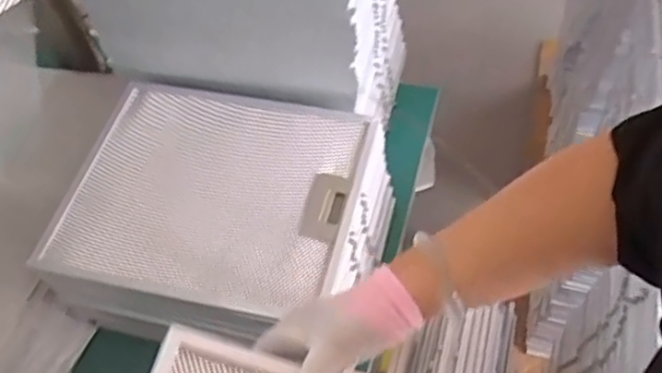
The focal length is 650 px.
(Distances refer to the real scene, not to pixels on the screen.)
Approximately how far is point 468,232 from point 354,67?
33.7 cm

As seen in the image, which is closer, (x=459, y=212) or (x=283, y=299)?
(x=283, y=299)

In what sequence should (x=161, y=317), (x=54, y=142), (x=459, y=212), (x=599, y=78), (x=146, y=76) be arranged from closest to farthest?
(x=161, y=317) < (x=146, y=76) < (x=54, y=142) < (x=599, y=78) < (x=459, y=212)

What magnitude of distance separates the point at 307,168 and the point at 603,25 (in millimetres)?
865

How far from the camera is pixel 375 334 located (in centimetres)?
45.2

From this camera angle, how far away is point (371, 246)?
81.5cm

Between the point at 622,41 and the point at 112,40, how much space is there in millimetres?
891

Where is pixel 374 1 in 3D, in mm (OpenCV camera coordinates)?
(56, -235, 820)

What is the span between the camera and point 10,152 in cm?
98.9

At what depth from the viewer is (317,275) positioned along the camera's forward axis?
0.672m

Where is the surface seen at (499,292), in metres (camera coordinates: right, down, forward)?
(0.126, 0.079, 0.484)

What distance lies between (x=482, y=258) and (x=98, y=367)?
1.945ft

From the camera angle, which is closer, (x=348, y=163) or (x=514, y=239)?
(x=514, y=239)

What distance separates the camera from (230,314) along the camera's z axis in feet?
2.193

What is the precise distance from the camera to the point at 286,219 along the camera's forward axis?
72.4cm

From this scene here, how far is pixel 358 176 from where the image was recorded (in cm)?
74.8

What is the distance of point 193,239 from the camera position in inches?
28.43

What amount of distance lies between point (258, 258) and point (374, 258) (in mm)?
202

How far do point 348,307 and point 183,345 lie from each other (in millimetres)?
124

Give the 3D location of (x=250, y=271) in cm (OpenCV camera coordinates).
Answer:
(-8.6, 9.1, 68.8)

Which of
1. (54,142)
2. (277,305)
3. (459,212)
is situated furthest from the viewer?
(459,212)

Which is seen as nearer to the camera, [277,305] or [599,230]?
[599,230]

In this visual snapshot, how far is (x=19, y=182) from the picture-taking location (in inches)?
38.84
